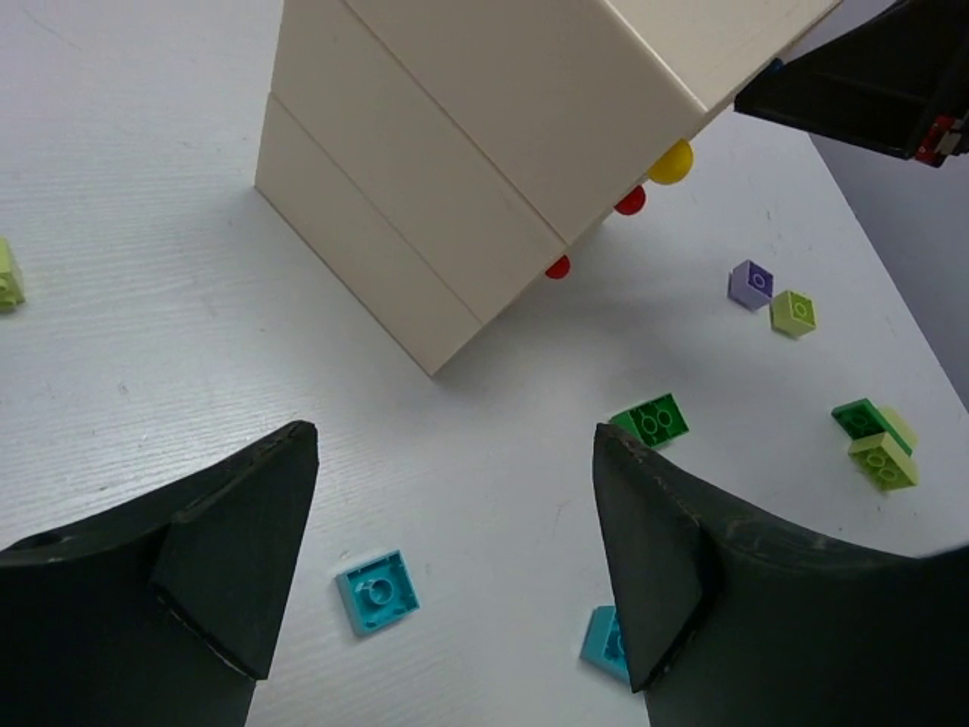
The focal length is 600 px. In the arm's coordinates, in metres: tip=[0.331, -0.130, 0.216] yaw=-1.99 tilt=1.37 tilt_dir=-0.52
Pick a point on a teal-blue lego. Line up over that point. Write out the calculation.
Teal-blue lego: at (379, 594)
Spot straight below the gripper: (302, 556)
Gap right in the image ≈ 0.040 m
Gap up in the image ≈ -0.018 m
Image right, in the arm's axes = (cos(yaw), sin(yaw)) = (cos(-1.99), sin(-1.99)) = (-0.407, -0.913)
Image up, in the arm's axes = (-sin(yaw), cos(yaw)) = (0.913, -0.407)
Move = gap right · image right + gap up · image up = 0.040 · (-0.407, -0.913) + (-0.018) · (0.913, -0.407) = (-0.033, -0.029) m
Target = tip + move = (0.331, -0.130) + (-0.033, -0.029) = (0.298, -0.159) m
Length of the move = √((-0.033)² + (-0.029)²) = 0.044 m
Lined up before moving (within 0.02 m)? 0.044 ≥ 0.02, so no
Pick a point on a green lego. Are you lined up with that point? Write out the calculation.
Green lego: at (657, 423)
Spot straight below the gripper: (302, 556)
Gap right in the image ≈ 0.230 m
Gap up in the image ≈ 0.103 m
Image right, in the arm's axes = (cos(yaw), sin(yaw)) = (cos(-1.99), sin(-1.99)) = (-0.407, -0.913)
Image up, in the arm's axes = (-sin(yaw), cos(yaw)) = (0.913, -0.407)
Move = gap right · image right + gap up · image up = 0.230 · (-0.407, -0.913) + 0.103 · (0.913, -0.407) = (0.000, -0.252) m
Target = tip + move = (0.331, -0.130) + (0.000, -0.252) = (0.331, -0.382) m
Length of the move = √(0.000² + (-0.252)²) = 0.252 m
Lined up (within 0.02 m)? 0.252 ≥ 0.02, so no
